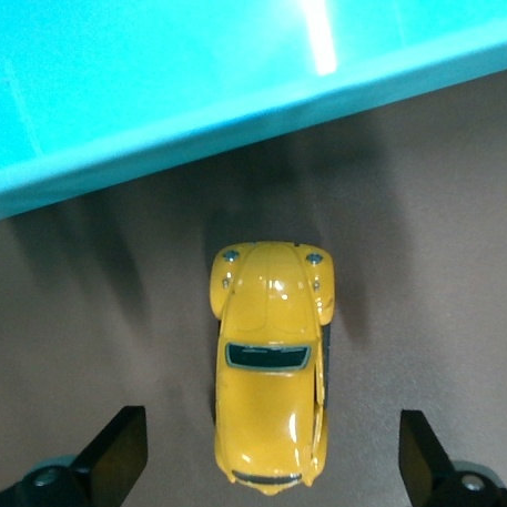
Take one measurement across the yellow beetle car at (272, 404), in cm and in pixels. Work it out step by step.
Physical size ≈ 10.0 cm
Edges: (272, 242), (272, 494)
Size in pixels = 494 - 242 = 252 px
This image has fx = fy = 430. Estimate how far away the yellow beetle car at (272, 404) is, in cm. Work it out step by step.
Distance from the camera = focal length * physical size / size in pixels = 430 * 10.0 / 252 = 17.1 cm
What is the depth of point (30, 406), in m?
0.193
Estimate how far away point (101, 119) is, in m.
0.168
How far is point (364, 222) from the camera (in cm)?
17.4
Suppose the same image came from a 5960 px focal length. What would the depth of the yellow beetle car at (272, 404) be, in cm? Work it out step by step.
Distance from the camera = focal length * physical size / size in pixels = 5960 * 10.0 / 252 = 236.5 cm
